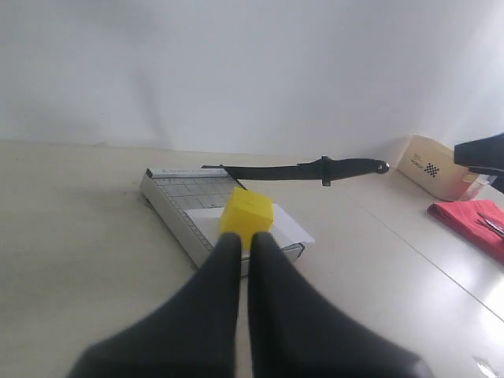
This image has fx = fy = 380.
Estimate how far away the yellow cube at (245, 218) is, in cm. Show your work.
True size ≈ 6.7 cm
Edge pixels: (225, 208), (268, 229)
Size in the image = sqrt((268 - 225)^2 + (229 - 208)^2) = 48 px
Distance from the camera = focal length * true size / size in the image = 380 * 6.7 / 48 = 53.0 cm
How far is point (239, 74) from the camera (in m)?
0.791
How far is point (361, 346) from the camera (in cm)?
6.1
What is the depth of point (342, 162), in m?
0.571
